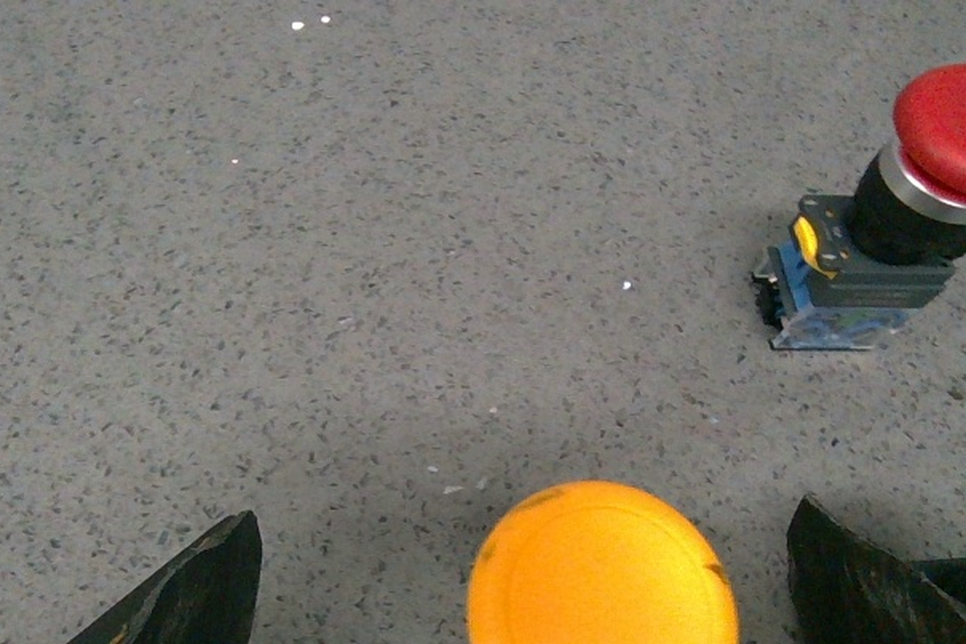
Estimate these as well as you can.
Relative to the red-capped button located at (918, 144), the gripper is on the left.
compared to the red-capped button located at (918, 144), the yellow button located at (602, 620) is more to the left in this shot.
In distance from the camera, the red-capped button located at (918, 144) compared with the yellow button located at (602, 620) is farther.
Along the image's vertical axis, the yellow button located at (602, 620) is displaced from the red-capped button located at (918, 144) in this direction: down.
